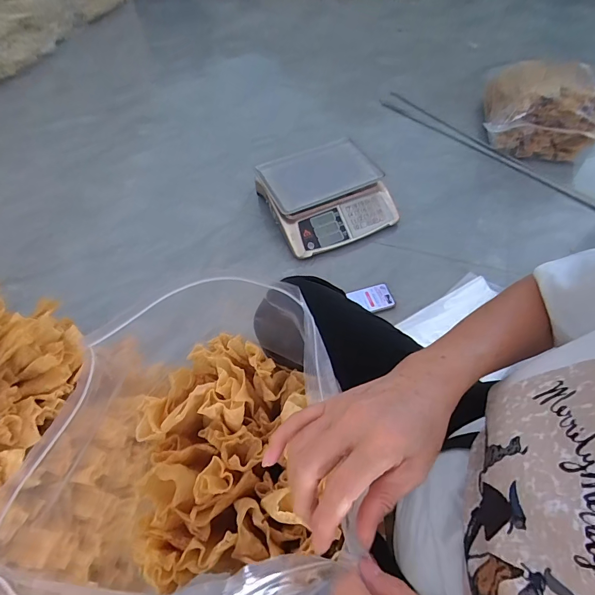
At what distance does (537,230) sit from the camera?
3.441 feet

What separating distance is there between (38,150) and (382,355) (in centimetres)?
150.9

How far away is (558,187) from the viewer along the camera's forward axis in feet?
3.749

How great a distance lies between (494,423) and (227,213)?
101.2 cm

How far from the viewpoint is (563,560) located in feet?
0.642

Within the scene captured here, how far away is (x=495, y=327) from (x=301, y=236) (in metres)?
0.709

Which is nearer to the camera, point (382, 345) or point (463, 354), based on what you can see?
point (463, 354)

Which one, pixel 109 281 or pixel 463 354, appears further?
pixel 109 281

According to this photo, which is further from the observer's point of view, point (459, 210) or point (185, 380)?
point (459, 210)

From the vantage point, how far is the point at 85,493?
580 millimetres

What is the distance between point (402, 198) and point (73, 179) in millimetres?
1208

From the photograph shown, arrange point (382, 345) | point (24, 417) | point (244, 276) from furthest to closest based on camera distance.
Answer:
point (244, 276) > point (24, 417) > point (382, 345)

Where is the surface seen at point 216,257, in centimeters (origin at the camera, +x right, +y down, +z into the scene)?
(-23.6, -11.6, 106.6)

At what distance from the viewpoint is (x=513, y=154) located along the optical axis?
1.194 meters

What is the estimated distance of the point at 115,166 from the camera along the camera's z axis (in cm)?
140.0

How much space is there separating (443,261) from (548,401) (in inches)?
31.70

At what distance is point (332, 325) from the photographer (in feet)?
1.464

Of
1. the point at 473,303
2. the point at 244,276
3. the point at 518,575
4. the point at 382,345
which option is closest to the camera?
the point at 518,575

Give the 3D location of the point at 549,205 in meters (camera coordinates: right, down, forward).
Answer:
(0.757, -0.275, 1.104)

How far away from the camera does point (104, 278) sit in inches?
42.77

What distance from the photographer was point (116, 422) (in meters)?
0.628

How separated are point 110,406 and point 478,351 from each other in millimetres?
615

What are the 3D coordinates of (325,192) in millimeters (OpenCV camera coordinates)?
(88, -326, 1146)
